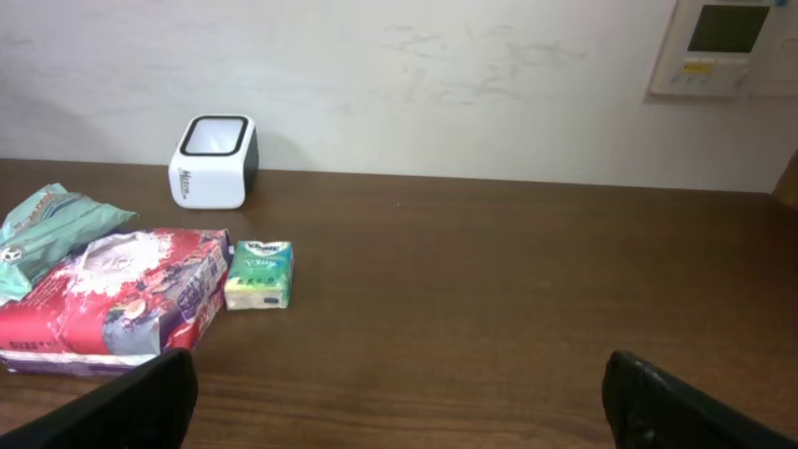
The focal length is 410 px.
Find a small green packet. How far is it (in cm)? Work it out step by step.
Pixel: (262, 268)
Opposite edges: (228, 275), (291, 275)
Apparent span = 291 − 228 = 63 px
True span ≈ 5.2 cm
Distance from the camera = focal length × true span / apparent span = 410 × 5.2 / 63 = 33.8 cm
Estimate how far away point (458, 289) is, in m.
0.395
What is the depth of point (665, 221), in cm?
54.7
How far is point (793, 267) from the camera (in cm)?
46.0
